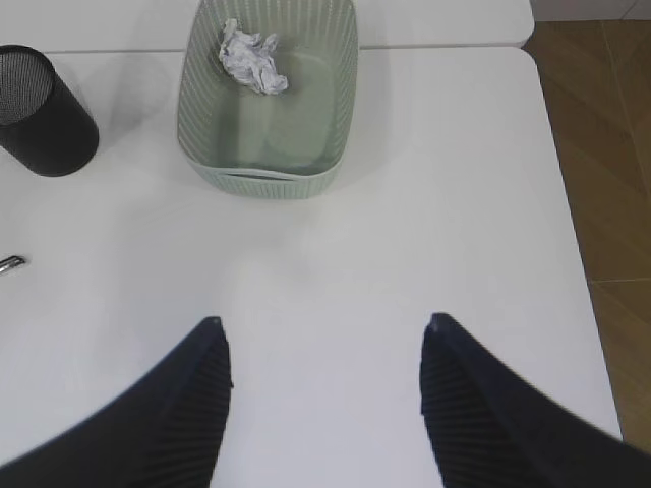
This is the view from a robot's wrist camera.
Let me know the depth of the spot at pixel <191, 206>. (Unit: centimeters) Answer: I'd say 50.3 cm.
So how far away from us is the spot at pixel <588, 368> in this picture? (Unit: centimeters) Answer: That's 47.1 cm.
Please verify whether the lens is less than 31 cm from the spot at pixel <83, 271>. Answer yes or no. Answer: no
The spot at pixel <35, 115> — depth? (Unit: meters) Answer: 0.414 m from the camera.
